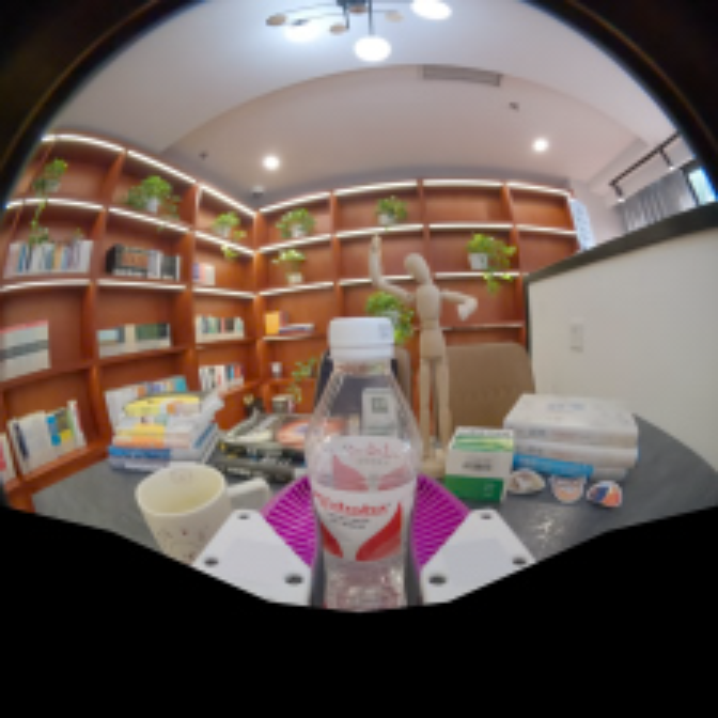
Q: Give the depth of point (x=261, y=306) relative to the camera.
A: Estimated at 251 centimeters.
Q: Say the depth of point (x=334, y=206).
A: That's 221 centimeters.
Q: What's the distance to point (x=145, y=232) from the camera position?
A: Approximately 135 centimeters.
